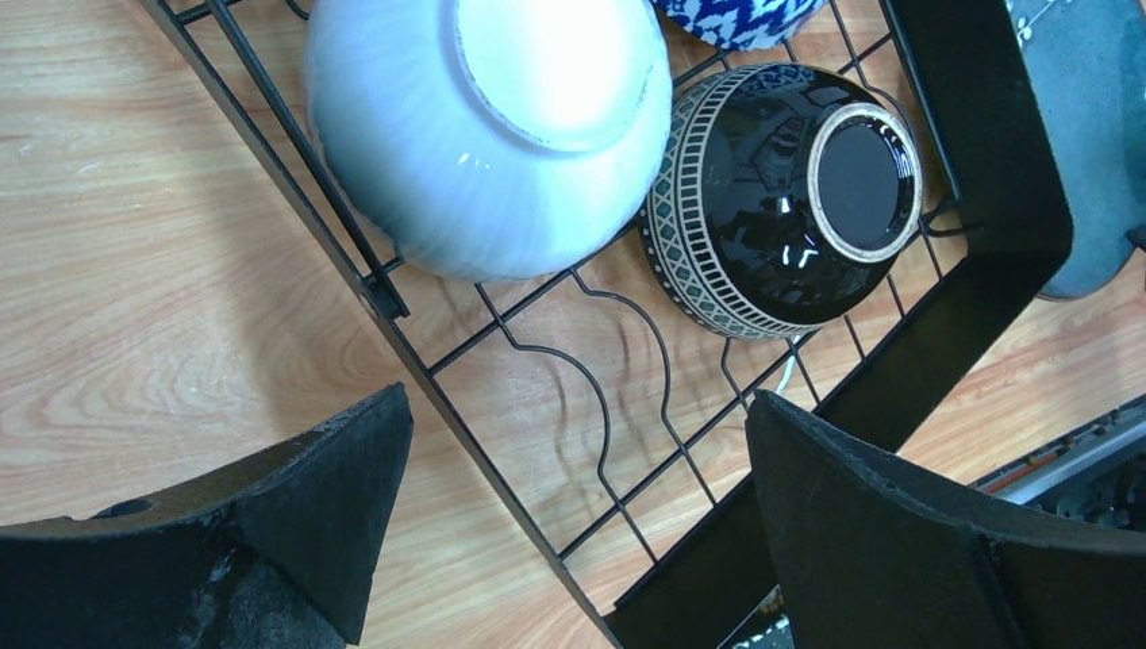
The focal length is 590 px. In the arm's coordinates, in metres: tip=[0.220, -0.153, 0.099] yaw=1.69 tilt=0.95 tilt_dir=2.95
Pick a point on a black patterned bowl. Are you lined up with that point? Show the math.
Black patterned bowl: pixel (784, 189)
Where the gripper would land, going straight down: (488, 370)
Offset right in the image ~ 0.076 m
Offset up in the image ~ 0.063 m
Image right, in the arm's axes = (cos(yaw), sin(yaw)) = (cos(1.69), sin(1.69)) = (-0.119, 0.993)
Image up, in the arm's axes = (-sin(yaw), cos(yaw)) = (-0.993, -0.119)
Move = offset right * image right + offset up * image up = 0.076 * (-0.119, 0.993) + 0.063 * (-0.993, -0.119) = (-0.072, 0.068) m
Goal = tip + move = (0.220, -0.153) + (-0.072, 0.068) = (0.148, -0.085) m
Distance to move = sqrt((-0.072)**2 + 0.068**2) = 0.099 m
Lined up (within 0.02 m)? 0.099 >= 0.02, so no
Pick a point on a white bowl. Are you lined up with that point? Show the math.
White bowl: pixel (488, 122)
Where the gripper would land, going straight down: (488, 370)
Offset right in the image ~ -0.024 m
Offset up in the image ~ 0.067 m
Image right, in the arm's axes = (cos(yaw), sin(yaw)) = (cos(1.69), sin(1.69)) = (-0.119, 0.993)
Image up, in the arm's axes = (-sin(yaw), cos(yaw)) = (-0.993, -0.119)
Move = offset right * image right + offset up * image up = -0.024 * (-0.119, 0.993) + 0.067 * (-0.993, -0.119) = (-0.064, -0.032) m
Goal = tip + move = (0.220, -0.153) + (-0.064, -0.032) = (0.156, -0.185) m
Distance to move = sqrt((-0.064)**2 + (-0.032)**2) = 0.072 m
Lined up (within 0.02 m)? 0.072 >= 0.02, so no
